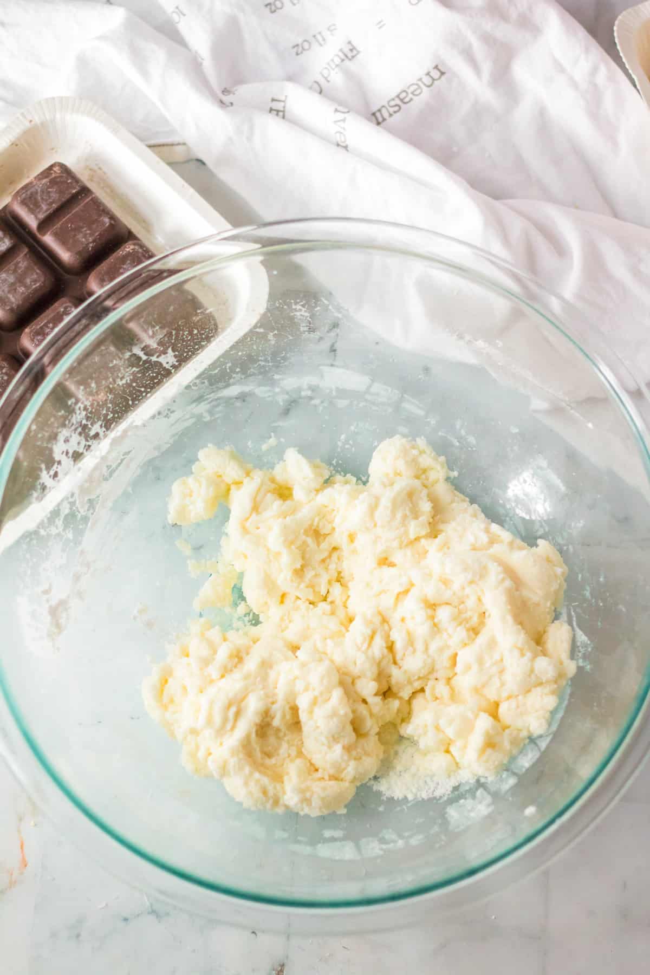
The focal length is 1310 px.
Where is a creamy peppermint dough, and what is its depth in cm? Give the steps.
Position in the image: (358, 630)
Edge pixels: (153, 671), (559, 604)
Span in pixels = √((559 - 153)² + (671 - 604)²) = 411 px
Actual span ≈ 15.8 cm
Distance = focal length · actual span / span in pixels = 1310 · 15.8 / 411 = 50.4 cm
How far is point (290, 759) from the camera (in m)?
0.495
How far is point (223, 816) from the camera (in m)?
0.511
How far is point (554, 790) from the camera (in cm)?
49.9
